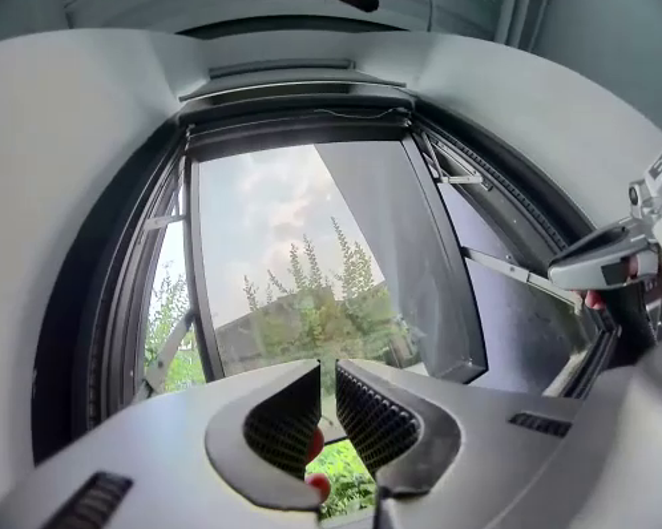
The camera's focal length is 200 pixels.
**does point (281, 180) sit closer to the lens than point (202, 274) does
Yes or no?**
No.

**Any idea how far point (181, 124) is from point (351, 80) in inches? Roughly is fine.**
20 inches.

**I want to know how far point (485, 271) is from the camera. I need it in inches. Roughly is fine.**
18 inches.

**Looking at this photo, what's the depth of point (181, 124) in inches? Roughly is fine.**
15 inches.

